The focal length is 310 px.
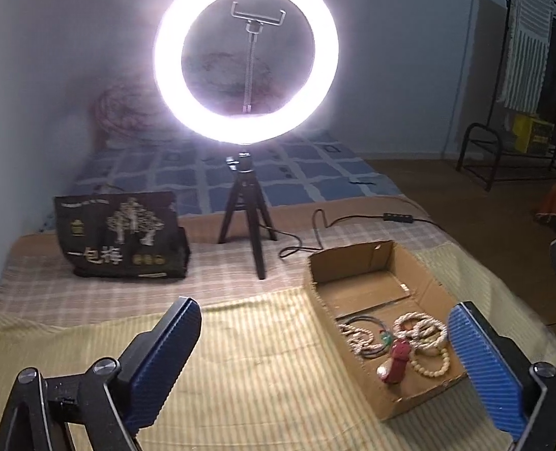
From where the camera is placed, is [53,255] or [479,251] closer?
[53,255]

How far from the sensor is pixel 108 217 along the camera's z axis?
456mm

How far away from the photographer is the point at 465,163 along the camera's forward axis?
6.719ft

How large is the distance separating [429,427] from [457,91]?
7.456ft

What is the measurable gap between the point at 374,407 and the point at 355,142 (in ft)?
6.115

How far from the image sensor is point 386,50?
1.630 m

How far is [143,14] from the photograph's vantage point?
3.921ft

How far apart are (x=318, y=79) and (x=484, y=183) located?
1885 mm

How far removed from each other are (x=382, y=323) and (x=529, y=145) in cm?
214.7

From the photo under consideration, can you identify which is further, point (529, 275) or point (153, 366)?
point (529, 275)

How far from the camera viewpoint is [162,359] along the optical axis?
0.087 m

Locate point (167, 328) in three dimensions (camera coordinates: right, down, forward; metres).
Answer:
(-0.037, 0.034, 0.096)

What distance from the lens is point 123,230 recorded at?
0.464 m

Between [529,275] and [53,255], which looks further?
[529,275]

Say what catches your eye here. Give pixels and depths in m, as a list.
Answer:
- striped yellow bedcover (228, 401): 0.325 m
- red-strap watch (396, 359): 0.310 m

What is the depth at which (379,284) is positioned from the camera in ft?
1.619

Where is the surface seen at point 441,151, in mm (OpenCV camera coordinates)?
(1226, -567, 2100)

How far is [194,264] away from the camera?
1.788 feet
